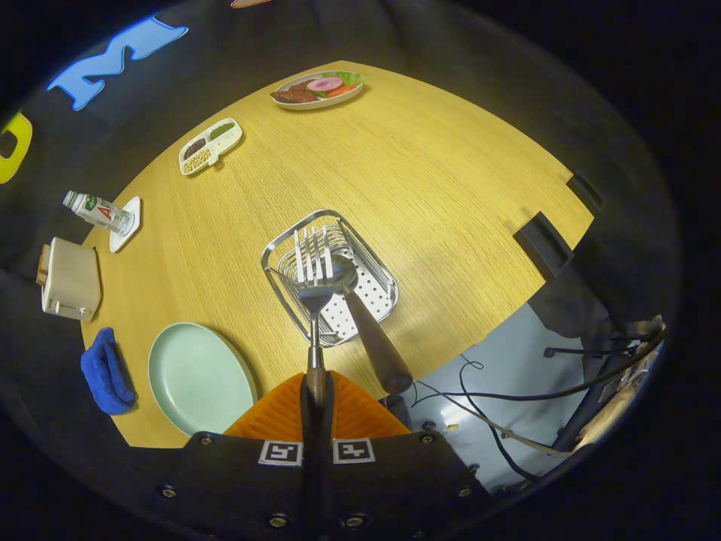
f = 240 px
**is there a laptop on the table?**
no, there's no laptop on the table.

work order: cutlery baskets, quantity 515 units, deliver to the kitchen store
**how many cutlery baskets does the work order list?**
515 units

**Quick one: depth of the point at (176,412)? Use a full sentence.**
The distance between the camera and the point at (176,412) comes out to 214mm.

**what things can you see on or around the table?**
there's a plate, a metal basket, a fork, another utensil with a dark handle, a bottle, a toaster, a cloth, a divided dish and a plate of food.

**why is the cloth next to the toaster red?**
it's actually blue

